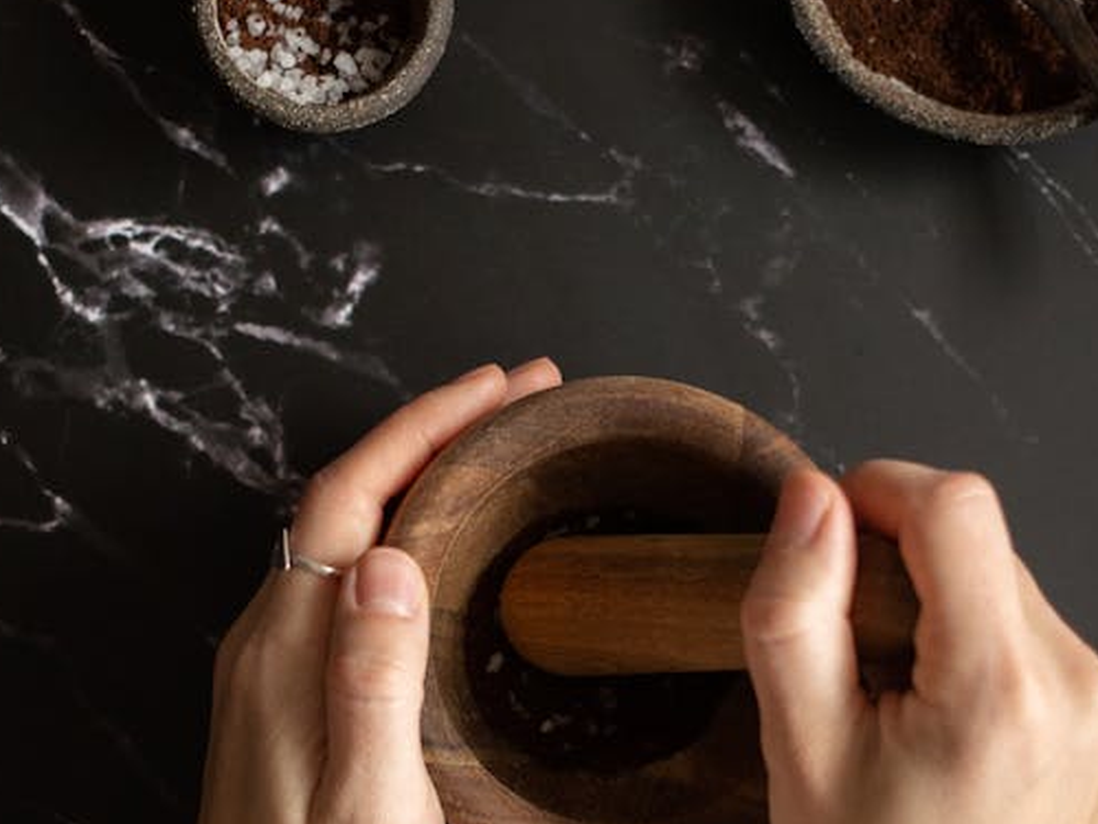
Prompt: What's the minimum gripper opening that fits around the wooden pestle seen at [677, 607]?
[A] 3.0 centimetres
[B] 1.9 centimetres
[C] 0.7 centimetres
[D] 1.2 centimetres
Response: [A]

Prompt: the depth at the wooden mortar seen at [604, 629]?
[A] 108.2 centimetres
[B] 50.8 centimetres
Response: [B]

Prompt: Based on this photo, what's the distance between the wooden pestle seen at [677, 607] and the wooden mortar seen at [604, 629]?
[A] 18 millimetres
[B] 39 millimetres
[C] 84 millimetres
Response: [A]

